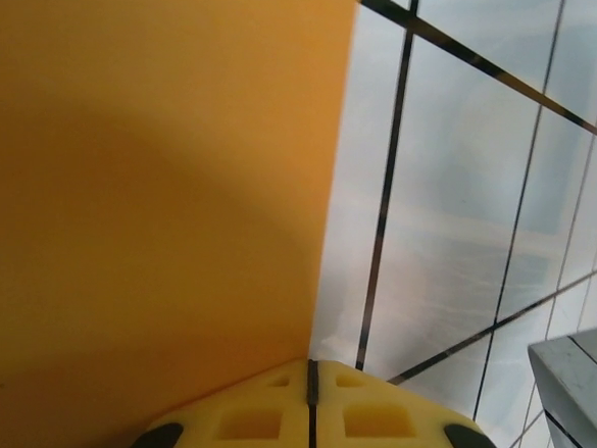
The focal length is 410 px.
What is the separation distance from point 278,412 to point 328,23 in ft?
0.230

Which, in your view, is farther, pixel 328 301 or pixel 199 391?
pixel 328 301

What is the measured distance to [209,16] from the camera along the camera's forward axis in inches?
2.32

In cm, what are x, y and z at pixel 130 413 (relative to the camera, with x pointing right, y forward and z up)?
(-2.6, 6.3, -3.0)

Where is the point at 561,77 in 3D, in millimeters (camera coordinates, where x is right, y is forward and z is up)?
(115, 174, 64)

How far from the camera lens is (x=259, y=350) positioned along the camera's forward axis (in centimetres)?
7.9

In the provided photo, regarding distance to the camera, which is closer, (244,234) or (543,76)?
(244,234)

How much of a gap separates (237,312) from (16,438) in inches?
1.38

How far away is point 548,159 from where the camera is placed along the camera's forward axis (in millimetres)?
184

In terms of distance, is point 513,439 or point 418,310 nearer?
point 418,310

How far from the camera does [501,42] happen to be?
0.128 metres

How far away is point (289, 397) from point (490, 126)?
112 mm

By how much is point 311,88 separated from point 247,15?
0.017m

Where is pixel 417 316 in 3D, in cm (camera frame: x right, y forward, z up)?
(3.8, 12.7, -3.0)

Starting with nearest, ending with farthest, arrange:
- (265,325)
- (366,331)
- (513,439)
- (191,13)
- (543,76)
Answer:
(191,13) < (265,325) < (366,331) < (543,76) < (513,439)

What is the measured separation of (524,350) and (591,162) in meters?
0.121

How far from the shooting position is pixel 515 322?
20.1cm

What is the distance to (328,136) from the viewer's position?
0.081 m

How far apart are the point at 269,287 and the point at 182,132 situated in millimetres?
34

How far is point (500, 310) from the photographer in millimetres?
181

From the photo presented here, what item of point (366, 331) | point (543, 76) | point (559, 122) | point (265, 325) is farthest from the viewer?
point (559, 122)

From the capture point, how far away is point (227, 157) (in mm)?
65

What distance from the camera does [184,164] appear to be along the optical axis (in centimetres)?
6.0
